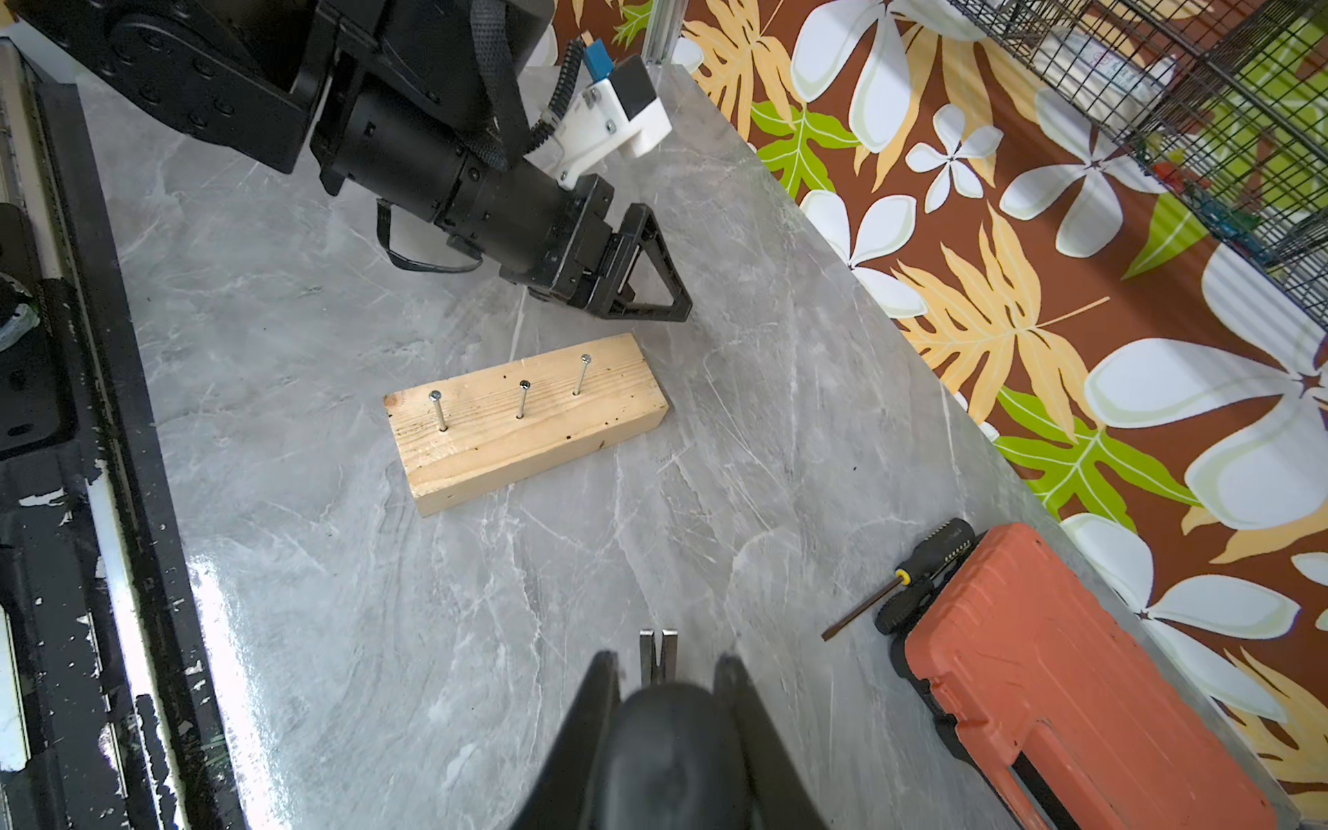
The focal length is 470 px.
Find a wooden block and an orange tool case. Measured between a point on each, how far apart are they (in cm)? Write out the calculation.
Wooden block: at (491, 451), depth ~ 33.5 cm
Orange tool case: at (1072, 721), depth ~ 35.0 cm
Gap in the image plane ~ 47.3 cm
Depth gap = 35.0 - 33.5 = 1.5 cm
Distance = sqrt(gap in the image plane**2 + depth gap**2) = sqrt(47.3**2 + 1.5**2) = 47.3 cm
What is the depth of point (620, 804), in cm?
6.3
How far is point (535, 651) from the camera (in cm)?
32.1
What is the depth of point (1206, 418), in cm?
42.6
